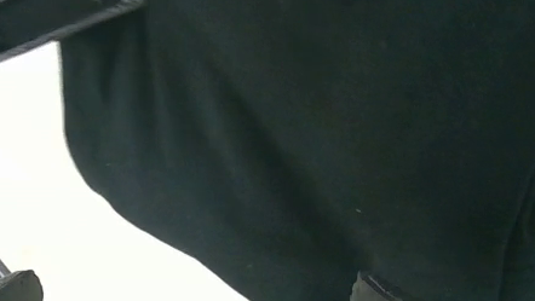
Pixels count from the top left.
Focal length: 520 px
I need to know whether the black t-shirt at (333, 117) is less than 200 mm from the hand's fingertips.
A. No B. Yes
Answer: B
